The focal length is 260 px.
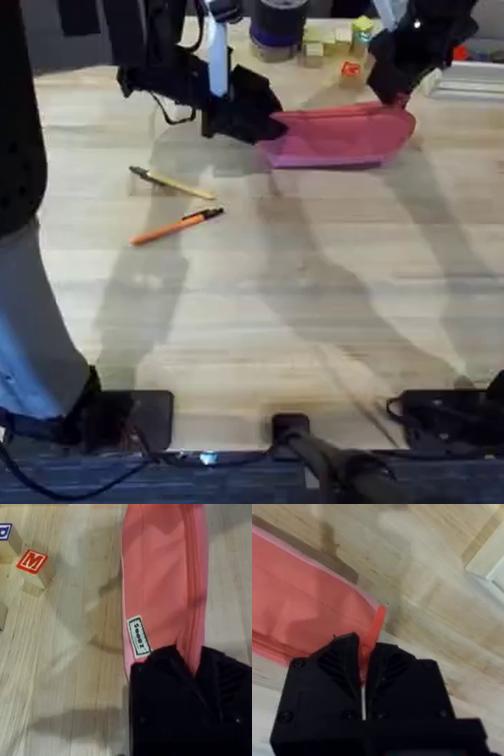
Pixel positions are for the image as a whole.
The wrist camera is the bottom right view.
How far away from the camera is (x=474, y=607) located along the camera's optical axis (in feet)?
1.155

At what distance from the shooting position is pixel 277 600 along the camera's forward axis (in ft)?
0.658

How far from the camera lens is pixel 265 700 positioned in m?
0.324

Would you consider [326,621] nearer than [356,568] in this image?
Yes

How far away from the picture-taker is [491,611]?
36.4 cm

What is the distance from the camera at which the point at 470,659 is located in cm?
39.5

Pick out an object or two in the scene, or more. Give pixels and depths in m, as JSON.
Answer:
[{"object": "bag", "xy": [261, 595], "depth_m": 0.197}]

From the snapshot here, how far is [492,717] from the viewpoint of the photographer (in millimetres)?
478

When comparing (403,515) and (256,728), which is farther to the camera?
(256,728)

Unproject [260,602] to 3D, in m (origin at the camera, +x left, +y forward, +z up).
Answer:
(0.093, 0.196, 0.022)

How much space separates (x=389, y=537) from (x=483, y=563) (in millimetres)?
112

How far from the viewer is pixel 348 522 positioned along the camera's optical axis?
257mm

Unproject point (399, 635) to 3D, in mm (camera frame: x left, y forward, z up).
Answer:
(-28, 338, -8)

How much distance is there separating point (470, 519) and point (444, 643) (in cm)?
16.2

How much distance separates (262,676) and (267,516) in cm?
18.4

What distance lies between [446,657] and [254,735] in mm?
290

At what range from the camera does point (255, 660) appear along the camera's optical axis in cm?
29.4

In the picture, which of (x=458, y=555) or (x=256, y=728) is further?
(x=256, y=728)
